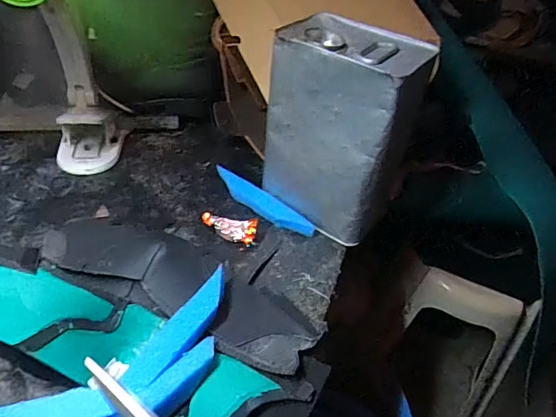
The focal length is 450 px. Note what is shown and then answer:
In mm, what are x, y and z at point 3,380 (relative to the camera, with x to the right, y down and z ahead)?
(-251, 157, 398)

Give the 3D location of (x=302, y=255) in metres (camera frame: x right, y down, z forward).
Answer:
(0.030, 0.058, 0.552)

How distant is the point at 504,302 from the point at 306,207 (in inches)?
18.47

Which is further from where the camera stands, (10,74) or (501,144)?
(501,144)

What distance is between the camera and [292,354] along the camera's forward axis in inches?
16.64

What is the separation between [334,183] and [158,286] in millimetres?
234

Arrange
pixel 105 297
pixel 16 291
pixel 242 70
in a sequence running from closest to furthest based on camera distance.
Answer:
pixel 16 291, pixel 105 297, pixel 242 70

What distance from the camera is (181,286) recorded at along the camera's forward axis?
0.436 meters

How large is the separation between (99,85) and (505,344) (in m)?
0.839

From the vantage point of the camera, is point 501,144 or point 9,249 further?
point 501,144

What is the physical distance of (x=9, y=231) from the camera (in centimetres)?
53.9

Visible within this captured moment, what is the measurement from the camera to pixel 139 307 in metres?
0.430

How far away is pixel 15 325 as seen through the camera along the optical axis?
0.352 m

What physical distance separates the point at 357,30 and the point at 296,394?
0.392 m

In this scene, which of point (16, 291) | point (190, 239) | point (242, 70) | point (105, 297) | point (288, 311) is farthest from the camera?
point (242, 70)

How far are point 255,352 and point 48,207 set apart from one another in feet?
1.146

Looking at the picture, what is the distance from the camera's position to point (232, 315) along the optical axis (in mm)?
440

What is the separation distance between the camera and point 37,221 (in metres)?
0.559

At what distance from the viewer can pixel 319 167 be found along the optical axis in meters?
0.534

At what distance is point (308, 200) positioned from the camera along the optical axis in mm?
570

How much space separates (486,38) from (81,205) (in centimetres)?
106.4

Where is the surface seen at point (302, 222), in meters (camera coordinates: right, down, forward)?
(0.031, 0.018, 0.577)

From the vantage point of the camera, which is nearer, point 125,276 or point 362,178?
point 125,276
